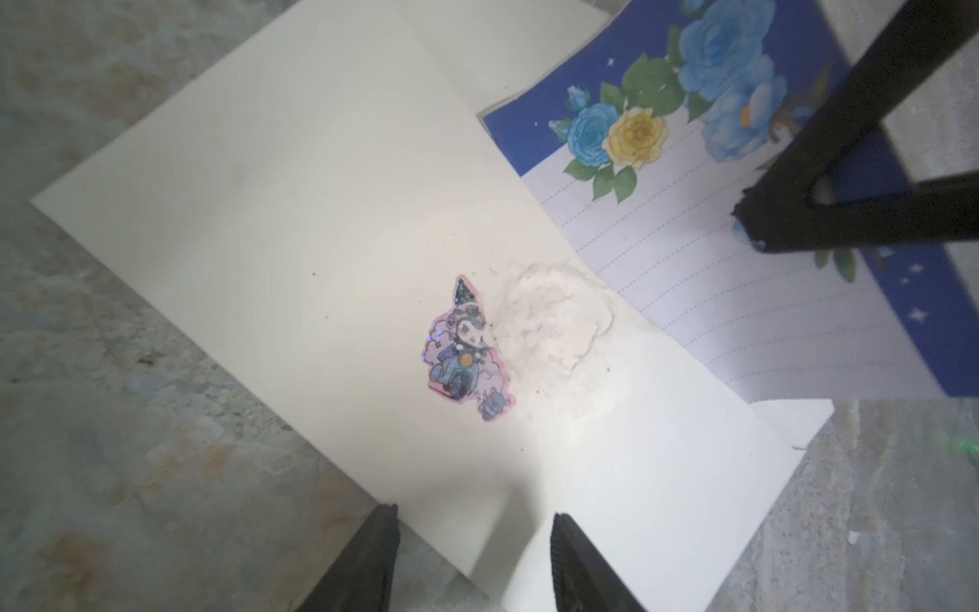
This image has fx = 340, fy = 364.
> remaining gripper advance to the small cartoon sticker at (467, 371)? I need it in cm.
2.6 cm
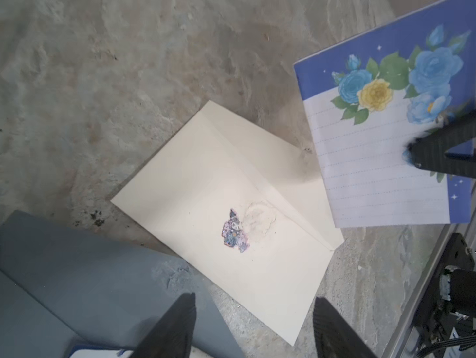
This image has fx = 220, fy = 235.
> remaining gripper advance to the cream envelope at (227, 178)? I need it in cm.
13.9 cm
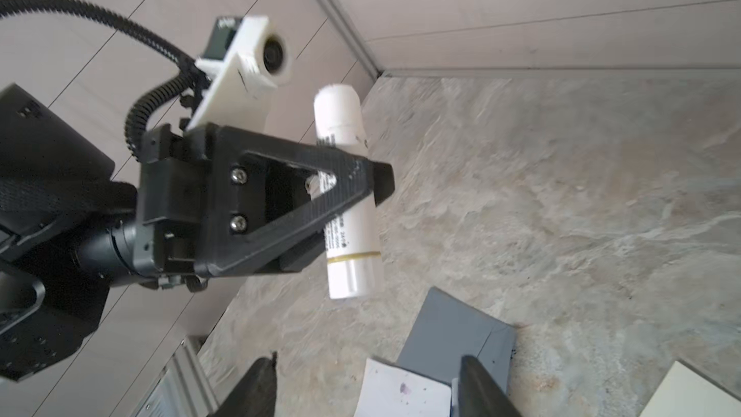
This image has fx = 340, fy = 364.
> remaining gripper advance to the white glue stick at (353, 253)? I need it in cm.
5.5 cm
